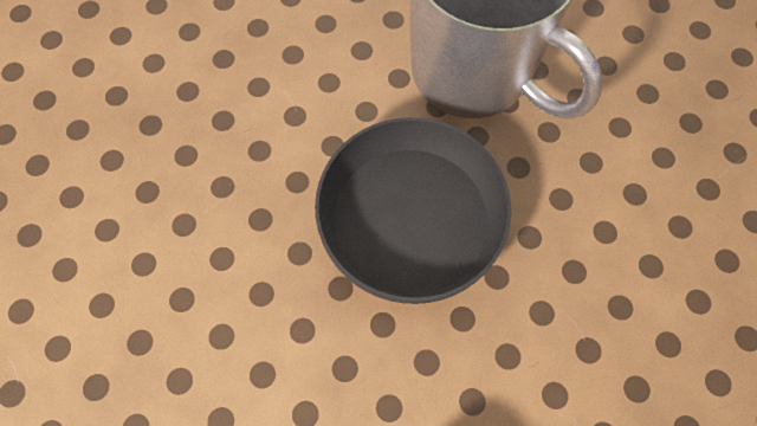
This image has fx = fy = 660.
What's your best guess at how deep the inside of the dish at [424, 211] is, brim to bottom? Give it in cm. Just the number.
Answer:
2.5
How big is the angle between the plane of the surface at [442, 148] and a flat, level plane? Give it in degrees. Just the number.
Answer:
64
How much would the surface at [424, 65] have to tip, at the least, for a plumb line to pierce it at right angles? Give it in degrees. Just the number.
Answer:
86
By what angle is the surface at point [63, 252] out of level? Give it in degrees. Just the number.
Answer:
0
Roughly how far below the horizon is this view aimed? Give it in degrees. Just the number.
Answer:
70
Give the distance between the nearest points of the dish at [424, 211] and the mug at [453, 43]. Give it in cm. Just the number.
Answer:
2.1
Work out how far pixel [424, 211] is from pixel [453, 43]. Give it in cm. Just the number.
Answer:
10.3
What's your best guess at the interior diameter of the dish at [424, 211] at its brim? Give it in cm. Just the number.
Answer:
10.7
